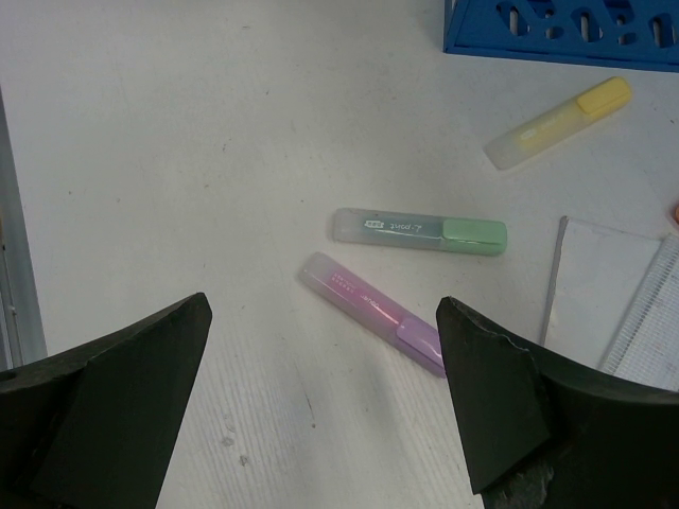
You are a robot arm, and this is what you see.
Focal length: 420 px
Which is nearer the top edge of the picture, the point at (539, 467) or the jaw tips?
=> the jaw tips
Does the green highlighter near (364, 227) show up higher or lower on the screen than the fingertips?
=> higher
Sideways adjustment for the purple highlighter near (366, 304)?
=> right by 2.3 centimetres
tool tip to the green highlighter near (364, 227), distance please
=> 14.1 centimetres
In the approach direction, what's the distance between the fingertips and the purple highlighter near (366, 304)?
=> 6.6 centimetres
